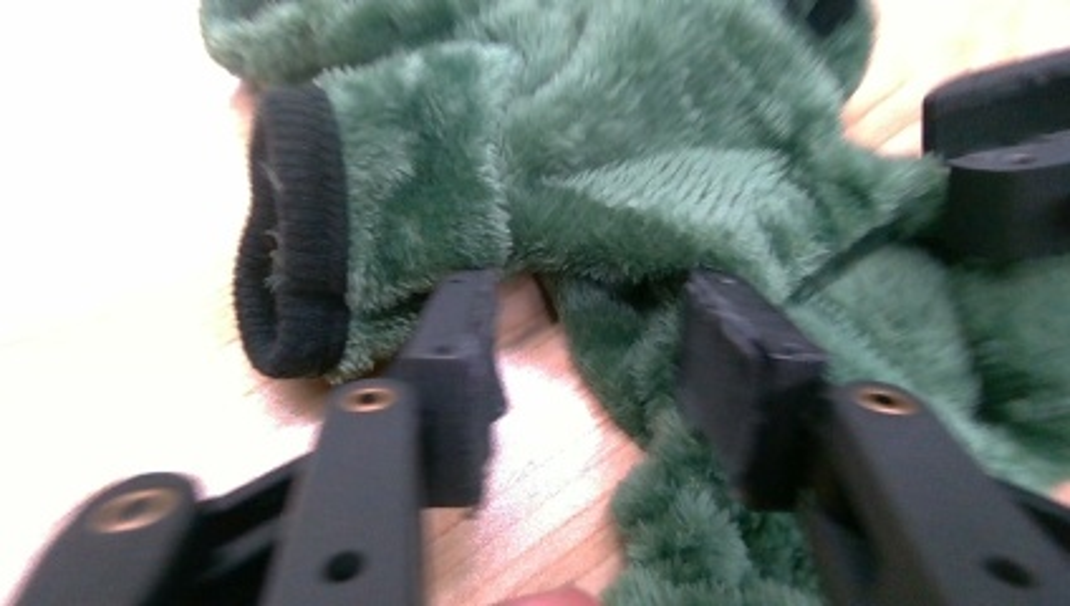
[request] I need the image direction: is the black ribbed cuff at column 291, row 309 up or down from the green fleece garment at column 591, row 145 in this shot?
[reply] Down
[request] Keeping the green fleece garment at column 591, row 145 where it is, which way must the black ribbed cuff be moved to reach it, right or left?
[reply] Right
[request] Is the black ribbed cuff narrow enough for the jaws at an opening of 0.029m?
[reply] Yep
